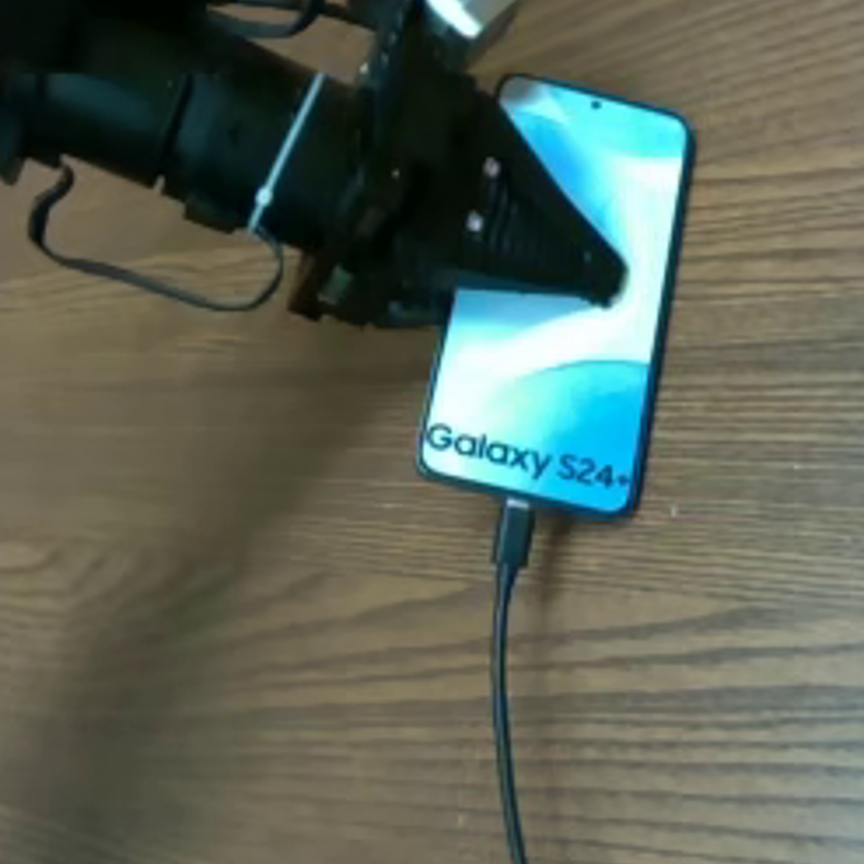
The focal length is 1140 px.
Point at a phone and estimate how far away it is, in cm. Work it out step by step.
Pixel: (547, 362)
Edges: (522, 499), (611, 100)
Size in the image = √((611 - 522)² + (499 - 100)²) = 409 px
Real size ≈ 15.1 cm
Distance = focal length · real size / size in the image = 1140 · 15.1 / 409 = 42.1 cm
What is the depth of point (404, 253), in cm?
35.6
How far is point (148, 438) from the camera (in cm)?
55.0
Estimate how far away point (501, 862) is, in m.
0.368
